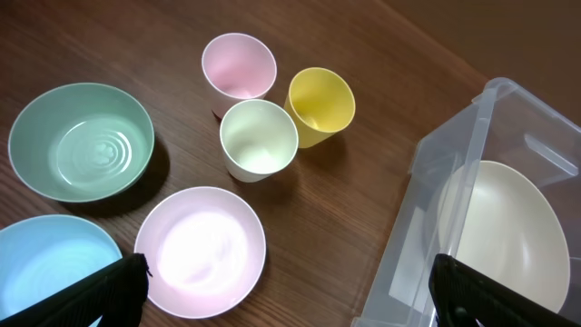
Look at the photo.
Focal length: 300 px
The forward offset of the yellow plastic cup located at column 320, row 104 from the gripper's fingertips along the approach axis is 11.7 inches.
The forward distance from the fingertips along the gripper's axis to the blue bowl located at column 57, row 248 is 5.7 inches.
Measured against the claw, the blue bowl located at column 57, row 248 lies left.
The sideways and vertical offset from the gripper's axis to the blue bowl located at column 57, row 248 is 8.8 inches left and 4.8 inches down.
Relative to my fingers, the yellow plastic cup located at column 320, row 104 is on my right.
